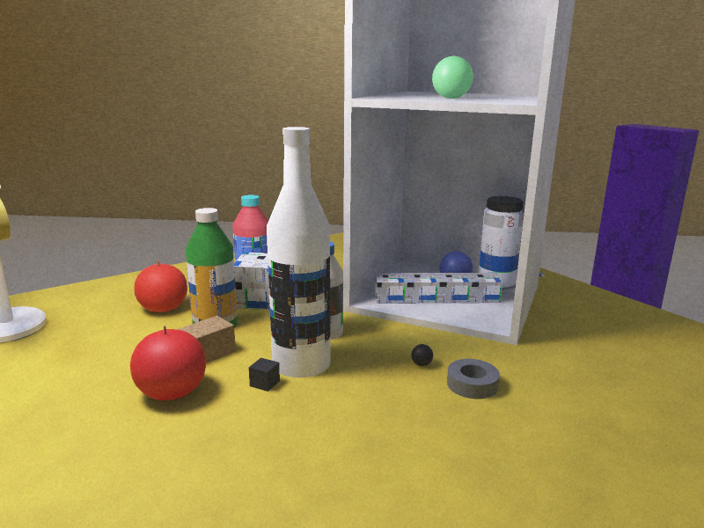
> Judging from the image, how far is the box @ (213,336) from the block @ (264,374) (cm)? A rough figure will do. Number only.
11
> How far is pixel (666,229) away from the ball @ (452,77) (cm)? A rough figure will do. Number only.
158
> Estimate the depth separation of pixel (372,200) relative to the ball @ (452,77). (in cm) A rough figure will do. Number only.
15
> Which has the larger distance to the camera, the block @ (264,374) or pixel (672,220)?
pixel (672,220)
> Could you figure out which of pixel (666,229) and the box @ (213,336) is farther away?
pixel (666,229)
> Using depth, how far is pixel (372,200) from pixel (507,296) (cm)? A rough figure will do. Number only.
27
